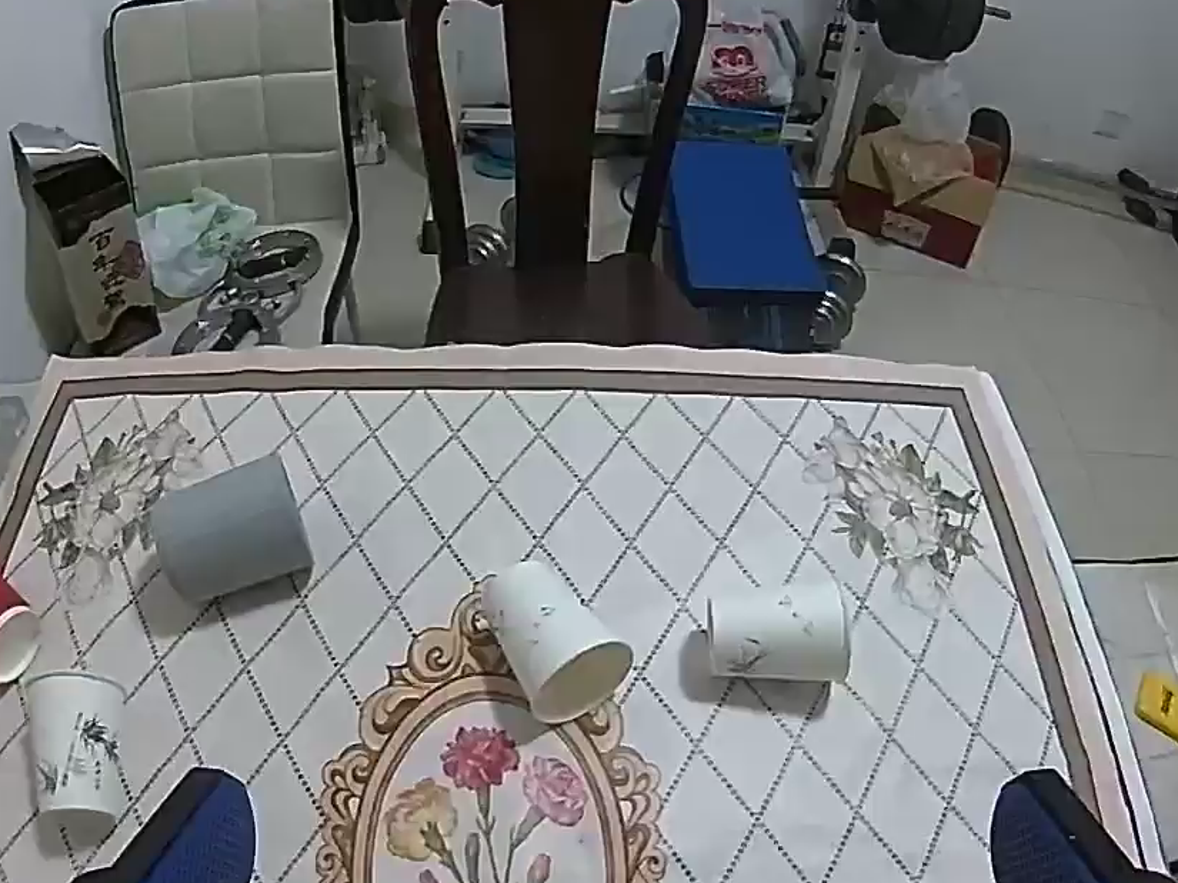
### If the grey cup at pixel (229, 529) should be pushed away from the small white cup at pixel (561, 652), do the fingers go on its right or left side in the camera image?
1: right
2: left
1

### For a person standing where the camera is and facing the same way, which hand, right or left, is farther from the grey cup at pixel (229, 529)?
1: left
2: right
2

